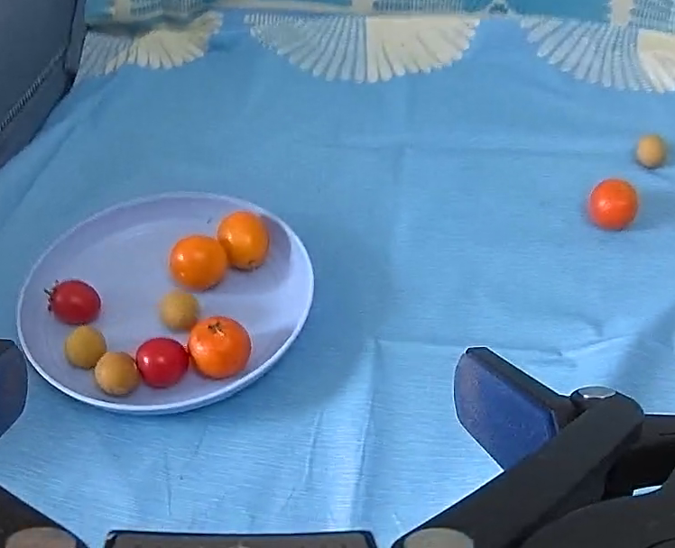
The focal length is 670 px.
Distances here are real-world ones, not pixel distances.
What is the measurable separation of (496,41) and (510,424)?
1.982 feet

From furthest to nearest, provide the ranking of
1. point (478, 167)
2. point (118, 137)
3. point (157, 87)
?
point (157, 87), point (118, 137), point (478, 167)

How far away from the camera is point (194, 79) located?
2.102 ft

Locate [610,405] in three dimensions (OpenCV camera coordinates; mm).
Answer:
(40, 20, 93)

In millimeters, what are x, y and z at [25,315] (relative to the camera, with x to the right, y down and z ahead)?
(-195, 30, 396)

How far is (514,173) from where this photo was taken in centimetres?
51.6

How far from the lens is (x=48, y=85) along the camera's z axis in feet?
2.082

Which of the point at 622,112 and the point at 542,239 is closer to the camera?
the point at 542,239

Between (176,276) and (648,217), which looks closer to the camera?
(176,276)

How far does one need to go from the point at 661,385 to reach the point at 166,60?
564mm

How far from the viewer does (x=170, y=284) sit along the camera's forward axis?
1.438 feet

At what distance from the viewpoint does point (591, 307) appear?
41.5cm

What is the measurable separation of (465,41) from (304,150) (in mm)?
228

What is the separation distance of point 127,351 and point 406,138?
0.962 feet

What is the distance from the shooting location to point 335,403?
1.232 ft

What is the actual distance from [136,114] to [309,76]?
0.170 m

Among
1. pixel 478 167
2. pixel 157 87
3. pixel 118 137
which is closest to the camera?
pixel 478 167

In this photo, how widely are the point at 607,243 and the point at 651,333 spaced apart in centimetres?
9.2

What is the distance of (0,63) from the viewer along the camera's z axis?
1.793 ft

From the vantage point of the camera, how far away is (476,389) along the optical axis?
0.419 feet

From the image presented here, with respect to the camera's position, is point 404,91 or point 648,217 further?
point 404,91

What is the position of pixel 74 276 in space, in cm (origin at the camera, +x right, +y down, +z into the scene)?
(-17.8, 0.4, 43.7)

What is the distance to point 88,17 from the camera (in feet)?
2.279
